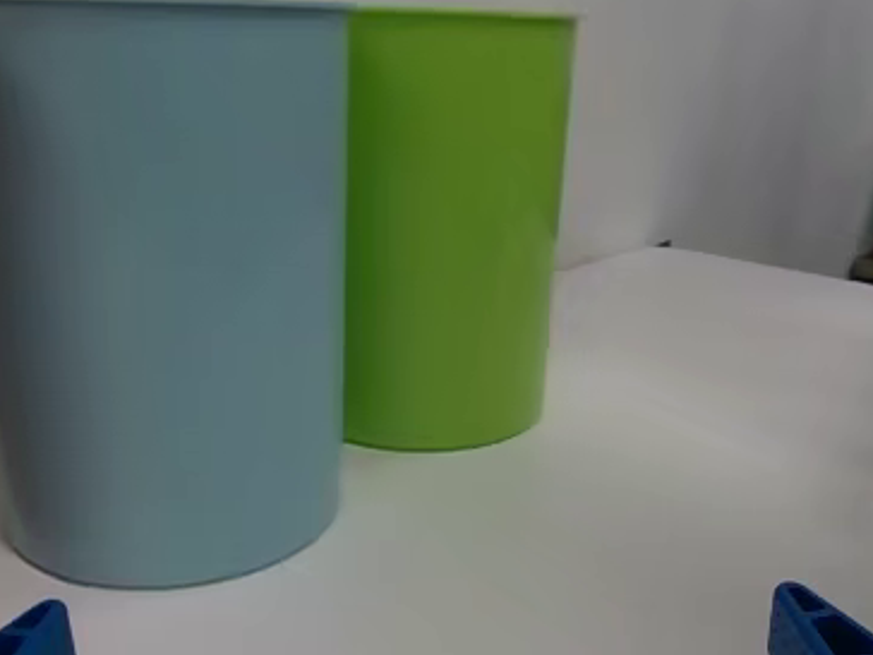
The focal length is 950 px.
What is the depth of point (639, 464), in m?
0.492
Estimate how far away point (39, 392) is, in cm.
34.9
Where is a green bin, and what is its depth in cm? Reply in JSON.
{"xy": [456, 152], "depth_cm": 44.7}
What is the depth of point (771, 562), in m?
0.401
